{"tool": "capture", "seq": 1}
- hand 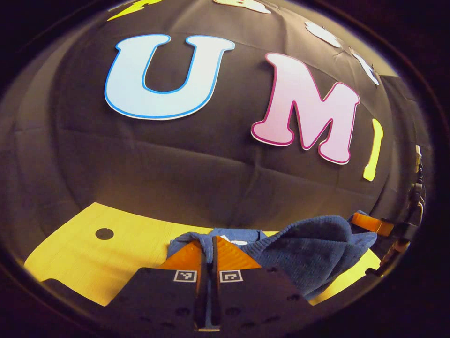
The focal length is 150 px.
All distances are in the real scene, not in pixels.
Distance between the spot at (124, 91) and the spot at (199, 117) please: About 194 millimeters
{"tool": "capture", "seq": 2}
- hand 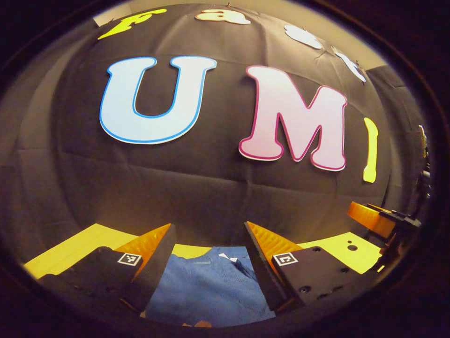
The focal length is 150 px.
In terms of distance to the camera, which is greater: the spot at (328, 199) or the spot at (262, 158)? The spot at (328, 199)
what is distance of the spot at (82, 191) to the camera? About 294 millimeters
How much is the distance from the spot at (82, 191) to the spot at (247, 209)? About 487 millimeters
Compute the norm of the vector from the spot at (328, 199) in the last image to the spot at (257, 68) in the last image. About 466 millimeters
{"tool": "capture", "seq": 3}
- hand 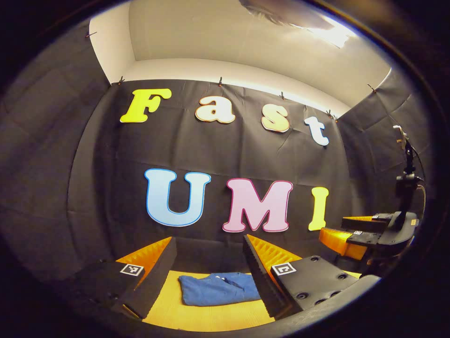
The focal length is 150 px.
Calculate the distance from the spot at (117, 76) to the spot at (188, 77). About 867 millimeters
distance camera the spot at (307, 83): About 1422 millimeters
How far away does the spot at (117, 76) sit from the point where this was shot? About 1029 millimeters
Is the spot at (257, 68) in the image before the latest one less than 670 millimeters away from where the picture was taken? Yes
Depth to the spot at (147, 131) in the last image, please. About 700 millimeters
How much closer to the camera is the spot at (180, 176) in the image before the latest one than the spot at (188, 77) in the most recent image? 799 millimeters
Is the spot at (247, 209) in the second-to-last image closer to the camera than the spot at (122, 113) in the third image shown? Yes
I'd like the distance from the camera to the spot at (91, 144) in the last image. About 621 millimeters
